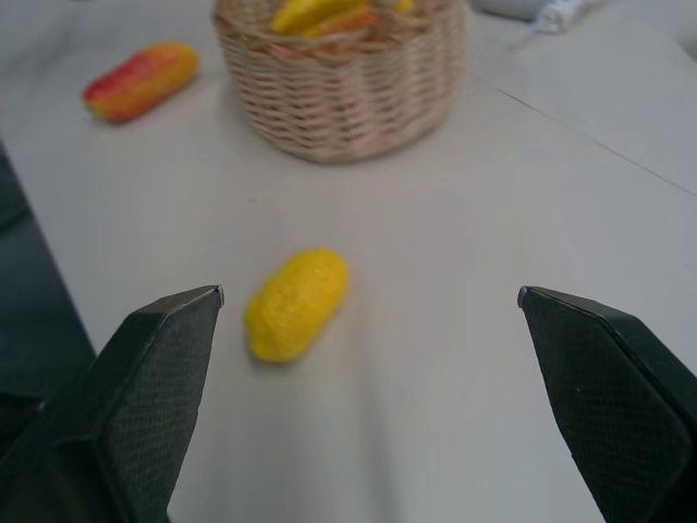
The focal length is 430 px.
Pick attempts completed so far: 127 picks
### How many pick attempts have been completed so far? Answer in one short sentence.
127 picks have been completed so far.

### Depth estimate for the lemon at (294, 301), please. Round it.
24 centimeters

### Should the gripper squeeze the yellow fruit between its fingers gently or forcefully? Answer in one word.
Gently

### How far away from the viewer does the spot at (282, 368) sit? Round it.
26 centimeters

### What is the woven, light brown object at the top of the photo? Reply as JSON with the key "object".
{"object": "basket"}

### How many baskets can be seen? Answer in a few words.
One basket

